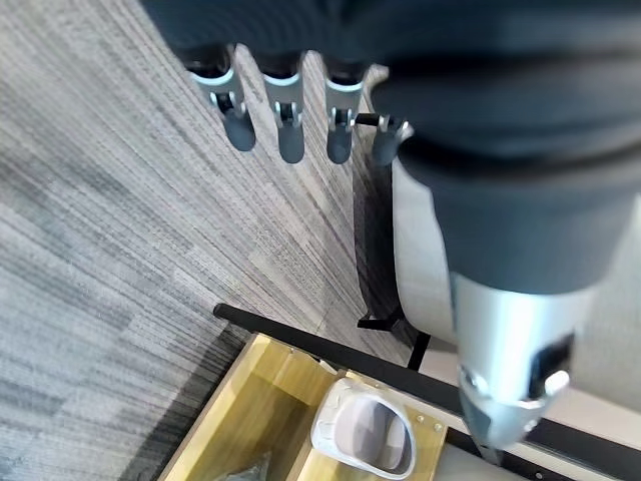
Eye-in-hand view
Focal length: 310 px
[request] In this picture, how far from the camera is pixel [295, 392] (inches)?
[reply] around 24.4 inches
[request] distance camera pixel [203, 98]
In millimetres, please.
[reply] around 538 millimetres
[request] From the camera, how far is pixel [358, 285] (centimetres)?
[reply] around 94.6 centimetres
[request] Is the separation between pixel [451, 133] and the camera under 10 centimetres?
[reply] yes
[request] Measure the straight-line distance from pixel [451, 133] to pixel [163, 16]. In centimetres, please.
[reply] around 6.7 centimetres
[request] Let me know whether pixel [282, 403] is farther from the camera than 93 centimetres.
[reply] no
